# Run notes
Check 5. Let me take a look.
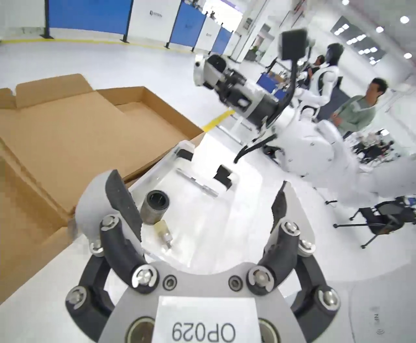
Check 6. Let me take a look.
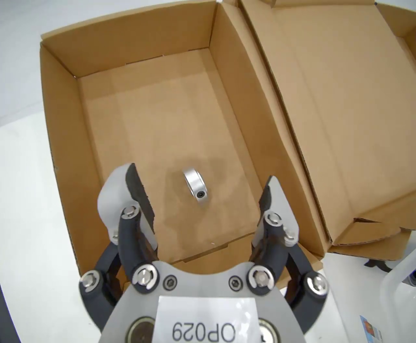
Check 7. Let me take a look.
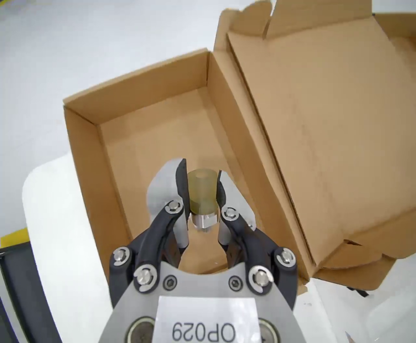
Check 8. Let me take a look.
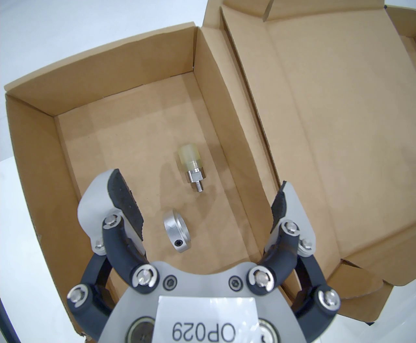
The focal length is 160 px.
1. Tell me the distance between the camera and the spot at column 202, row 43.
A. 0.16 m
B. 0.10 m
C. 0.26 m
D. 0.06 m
A. 0.16 m
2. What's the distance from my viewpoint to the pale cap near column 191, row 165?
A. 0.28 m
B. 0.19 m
B. 0.19 m
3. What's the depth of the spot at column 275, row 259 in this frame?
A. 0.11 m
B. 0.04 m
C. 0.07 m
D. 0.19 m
C. 0.07 m
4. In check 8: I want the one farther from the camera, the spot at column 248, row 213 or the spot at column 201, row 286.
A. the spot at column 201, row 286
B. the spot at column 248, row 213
B. the spot at column 248, row 213
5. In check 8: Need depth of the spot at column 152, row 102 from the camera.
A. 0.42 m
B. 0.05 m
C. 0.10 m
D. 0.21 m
D. 0.21 m
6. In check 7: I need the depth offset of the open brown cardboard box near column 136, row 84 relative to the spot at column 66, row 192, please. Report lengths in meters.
-0.03 m.
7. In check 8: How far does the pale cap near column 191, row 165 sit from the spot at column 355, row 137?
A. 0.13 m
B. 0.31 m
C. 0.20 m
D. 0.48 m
C. 0.20 m
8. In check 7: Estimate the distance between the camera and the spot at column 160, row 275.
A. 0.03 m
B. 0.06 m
B. 0.06 m
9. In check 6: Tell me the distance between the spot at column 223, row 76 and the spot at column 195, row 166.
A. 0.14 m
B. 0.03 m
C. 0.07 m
A. 0.14 m
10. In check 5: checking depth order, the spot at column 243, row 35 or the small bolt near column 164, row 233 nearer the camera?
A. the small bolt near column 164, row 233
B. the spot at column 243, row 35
A. the small bolt near column 164, row 233
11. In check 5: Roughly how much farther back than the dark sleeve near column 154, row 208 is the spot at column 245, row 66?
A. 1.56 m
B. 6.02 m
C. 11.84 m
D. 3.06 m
B. 6.02 m
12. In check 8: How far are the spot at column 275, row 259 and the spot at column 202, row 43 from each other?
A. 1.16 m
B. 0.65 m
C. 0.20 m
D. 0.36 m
C. 0.20 m
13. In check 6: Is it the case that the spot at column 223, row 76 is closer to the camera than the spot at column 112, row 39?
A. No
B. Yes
A. No
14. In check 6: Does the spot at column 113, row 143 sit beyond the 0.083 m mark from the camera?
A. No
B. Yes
B. Yes
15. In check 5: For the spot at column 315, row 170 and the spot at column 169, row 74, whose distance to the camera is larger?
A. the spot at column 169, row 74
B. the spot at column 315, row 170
A. the spot at column 169, row 74
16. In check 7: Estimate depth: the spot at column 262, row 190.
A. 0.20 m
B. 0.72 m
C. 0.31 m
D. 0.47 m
A. 0.20 m
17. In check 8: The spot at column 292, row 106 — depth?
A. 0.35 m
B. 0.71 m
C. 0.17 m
C. 0.17 m
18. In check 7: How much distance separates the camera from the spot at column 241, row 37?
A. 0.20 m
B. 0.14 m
A. 0.20 m
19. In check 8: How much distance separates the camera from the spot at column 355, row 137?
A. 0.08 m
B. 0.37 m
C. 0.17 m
C. 0.17 m
